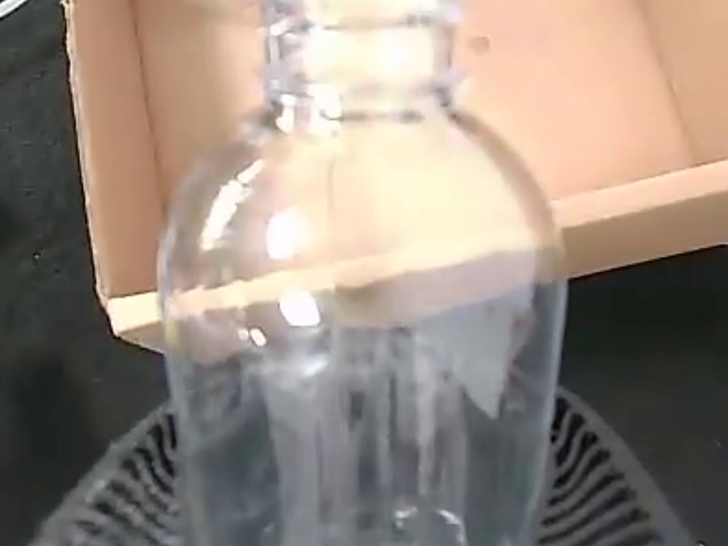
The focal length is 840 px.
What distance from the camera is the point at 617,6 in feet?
0.781

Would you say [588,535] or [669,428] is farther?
[669,428]

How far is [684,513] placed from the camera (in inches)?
8.09

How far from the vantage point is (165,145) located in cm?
24.2

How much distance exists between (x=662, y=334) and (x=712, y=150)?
0.049 meters

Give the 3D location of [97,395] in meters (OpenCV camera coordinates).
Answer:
(-0.069, 0.032, 0.222)

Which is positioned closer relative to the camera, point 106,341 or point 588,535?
point 588,535

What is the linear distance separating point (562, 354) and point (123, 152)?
12.3 centimetres

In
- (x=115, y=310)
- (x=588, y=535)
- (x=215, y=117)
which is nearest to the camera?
(x=588, y=535)

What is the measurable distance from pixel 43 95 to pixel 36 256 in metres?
0.048

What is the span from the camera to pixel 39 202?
0.238 meters

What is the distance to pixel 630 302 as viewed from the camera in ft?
0.714

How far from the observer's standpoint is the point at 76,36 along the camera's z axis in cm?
20.2

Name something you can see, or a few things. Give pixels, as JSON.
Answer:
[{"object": "open-necked bottle", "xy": [365, 271]}]

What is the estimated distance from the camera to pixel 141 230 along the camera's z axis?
212 mm

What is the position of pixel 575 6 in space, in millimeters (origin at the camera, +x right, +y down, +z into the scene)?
(61, -77, 240)

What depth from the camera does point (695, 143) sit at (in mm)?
220

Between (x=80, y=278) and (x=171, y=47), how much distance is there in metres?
0.073
